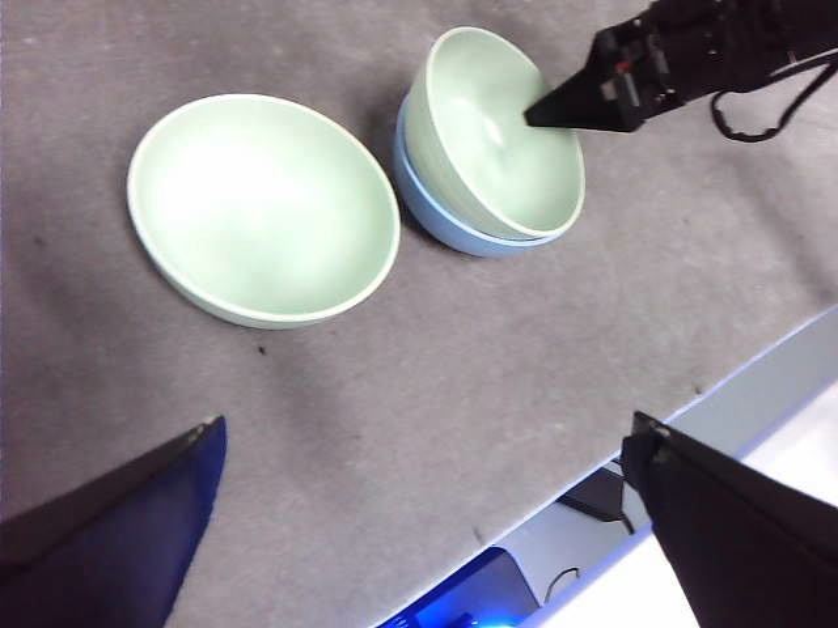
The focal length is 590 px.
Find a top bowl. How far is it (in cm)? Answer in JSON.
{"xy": [266, 212], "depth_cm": 36.2}
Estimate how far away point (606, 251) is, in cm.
48.2
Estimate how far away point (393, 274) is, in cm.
39.3
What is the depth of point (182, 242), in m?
0.327
